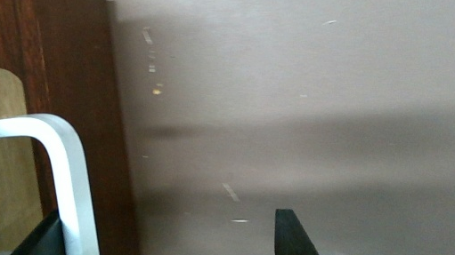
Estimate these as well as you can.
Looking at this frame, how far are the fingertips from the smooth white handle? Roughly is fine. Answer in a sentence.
It measures 0.07 metres.
